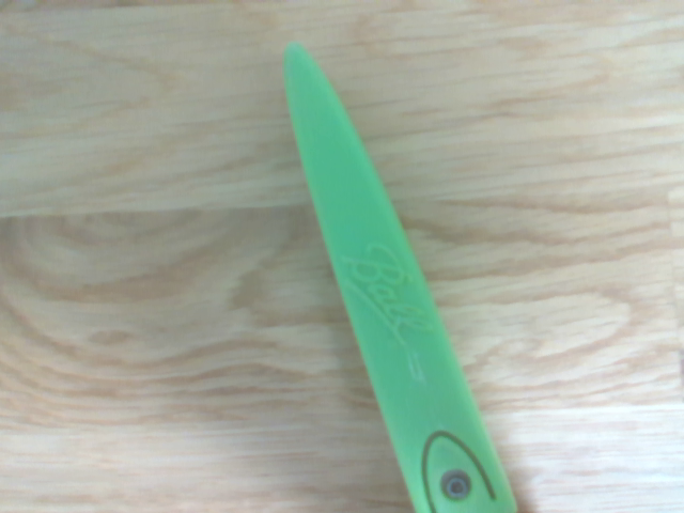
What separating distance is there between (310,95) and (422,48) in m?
0.036

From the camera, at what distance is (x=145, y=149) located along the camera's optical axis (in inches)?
6.23

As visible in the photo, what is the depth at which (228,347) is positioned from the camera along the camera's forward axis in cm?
15.6

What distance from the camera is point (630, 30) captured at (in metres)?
0.160

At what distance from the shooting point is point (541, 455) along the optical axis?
0.154 meters

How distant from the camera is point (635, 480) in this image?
154mm

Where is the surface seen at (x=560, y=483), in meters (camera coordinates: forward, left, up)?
(0.154, -0.051, -0.055)

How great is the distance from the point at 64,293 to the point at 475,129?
10.7cm

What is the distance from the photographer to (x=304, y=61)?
0.478 feet

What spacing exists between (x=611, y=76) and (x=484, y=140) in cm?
3.5

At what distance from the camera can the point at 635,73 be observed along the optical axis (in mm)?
159

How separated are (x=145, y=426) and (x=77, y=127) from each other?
74 millimetres

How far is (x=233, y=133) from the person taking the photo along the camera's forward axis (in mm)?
159

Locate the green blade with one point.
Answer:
[374,289]

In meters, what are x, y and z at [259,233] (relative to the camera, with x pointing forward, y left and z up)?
(0.157, 0.020, 0.004)
